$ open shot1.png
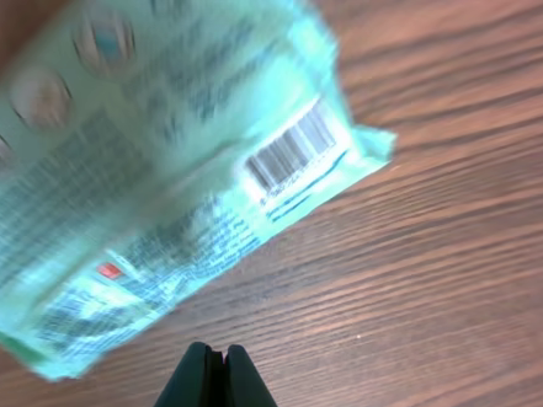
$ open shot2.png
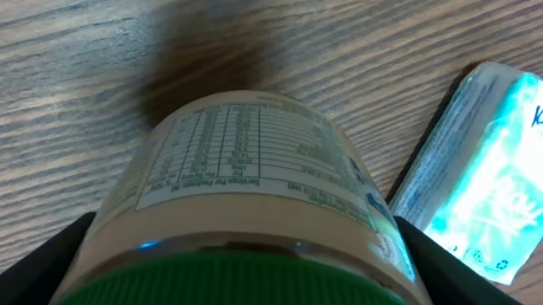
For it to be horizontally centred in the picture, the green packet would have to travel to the left.
